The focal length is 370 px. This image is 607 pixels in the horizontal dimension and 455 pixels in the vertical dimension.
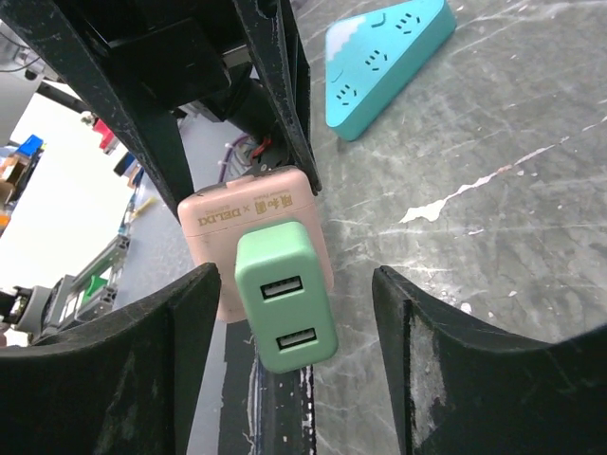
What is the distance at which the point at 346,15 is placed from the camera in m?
0.51

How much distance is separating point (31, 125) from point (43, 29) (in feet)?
9.88

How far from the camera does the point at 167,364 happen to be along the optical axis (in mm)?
96

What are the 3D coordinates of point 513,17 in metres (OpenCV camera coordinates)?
(0.165, -0.169, 0.300)

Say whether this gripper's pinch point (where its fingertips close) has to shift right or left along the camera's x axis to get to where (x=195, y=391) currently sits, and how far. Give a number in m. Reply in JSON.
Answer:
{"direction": "left", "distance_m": 0.034}

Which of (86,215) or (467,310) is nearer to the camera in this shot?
(467,310)

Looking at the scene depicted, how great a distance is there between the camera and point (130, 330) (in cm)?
8.1

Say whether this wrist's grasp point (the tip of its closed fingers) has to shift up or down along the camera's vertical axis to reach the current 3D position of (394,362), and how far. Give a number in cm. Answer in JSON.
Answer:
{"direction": "down", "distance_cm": 2.5}

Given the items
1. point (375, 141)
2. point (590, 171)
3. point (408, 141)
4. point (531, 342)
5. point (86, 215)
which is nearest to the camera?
point (531, 342)

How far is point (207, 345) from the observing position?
13.2 cm

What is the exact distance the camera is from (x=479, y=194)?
0.26 m

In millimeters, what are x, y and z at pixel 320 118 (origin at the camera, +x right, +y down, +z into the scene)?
(11, -127, 448)

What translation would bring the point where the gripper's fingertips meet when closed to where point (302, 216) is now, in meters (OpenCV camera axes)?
(0.000, -0.020, 0.006)

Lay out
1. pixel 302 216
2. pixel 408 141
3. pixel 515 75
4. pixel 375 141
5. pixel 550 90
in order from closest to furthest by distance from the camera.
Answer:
1. pixel 302 216
2. pixel 550 90
3. pixel 515 75
4. pixel 408 141
5. pixel 375 141

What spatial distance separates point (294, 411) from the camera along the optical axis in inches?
11.61

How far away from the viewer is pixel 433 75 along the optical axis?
0.34 metres

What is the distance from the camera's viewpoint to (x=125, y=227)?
0.83 m

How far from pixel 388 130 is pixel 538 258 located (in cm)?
18.5

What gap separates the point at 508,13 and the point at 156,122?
29.8 cm

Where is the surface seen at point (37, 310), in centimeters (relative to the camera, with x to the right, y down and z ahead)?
(-63.7, 20.0, 86.0)

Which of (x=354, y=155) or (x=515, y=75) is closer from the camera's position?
(x=515, y=75)

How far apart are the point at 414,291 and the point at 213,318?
3.00 inches

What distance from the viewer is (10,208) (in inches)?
89.51

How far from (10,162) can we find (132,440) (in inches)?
117.72

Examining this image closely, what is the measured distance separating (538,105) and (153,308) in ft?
0.90

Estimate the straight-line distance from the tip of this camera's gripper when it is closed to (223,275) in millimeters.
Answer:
34

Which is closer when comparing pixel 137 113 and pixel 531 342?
pixel 531 342
